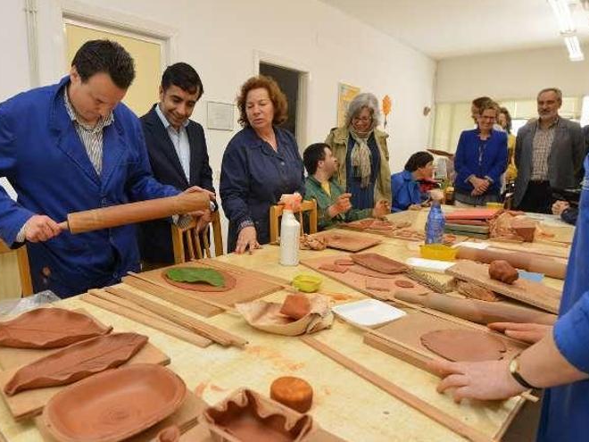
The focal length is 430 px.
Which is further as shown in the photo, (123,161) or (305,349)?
(123,161)

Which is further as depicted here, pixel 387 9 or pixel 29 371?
pixel 387 9

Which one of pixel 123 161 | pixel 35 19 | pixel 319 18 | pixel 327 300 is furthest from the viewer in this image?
pixel 319 18

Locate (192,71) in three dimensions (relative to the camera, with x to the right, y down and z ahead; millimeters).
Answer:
(-530, -773, 2224)

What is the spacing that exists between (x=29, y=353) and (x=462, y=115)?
9.32 meters

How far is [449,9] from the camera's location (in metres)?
5.84

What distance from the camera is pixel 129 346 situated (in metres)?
1.01

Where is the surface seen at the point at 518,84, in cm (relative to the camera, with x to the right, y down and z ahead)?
(418, -254, 797)

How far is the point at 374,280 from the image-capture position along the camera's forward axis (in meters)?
1.63

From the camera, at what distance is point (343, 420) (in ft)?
2.74

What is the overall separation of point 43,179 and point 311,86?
4373mm

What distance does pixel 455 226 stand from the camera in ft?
8.84

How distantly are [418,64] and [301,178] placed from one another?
6.80 metres

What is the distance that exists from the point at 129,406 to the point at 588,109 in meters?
8.94

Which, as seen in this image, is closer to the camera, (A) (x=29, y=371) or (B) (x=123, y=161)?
(A) (x=29, y=371)

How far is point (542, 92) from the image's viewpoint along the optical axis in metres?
4.23

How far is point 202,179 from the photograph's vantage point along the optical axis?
2630 mm

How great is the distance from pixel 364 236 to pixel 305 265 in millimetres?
694

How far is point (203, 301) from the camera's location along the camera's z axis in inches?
54.0

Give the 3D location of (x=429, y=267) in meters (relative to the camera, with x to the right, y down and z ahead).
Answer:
(0.57, 0.20, 1.81)

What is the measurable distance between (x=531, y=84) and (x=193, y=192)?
805 cm

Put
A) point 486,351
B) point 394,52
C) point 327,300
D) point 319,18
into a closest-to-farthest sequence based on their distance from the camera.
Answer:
1. point 486,351
2. point 327,300
3. point 319,18
4. point 394,52

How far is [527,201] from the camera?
4.48 m
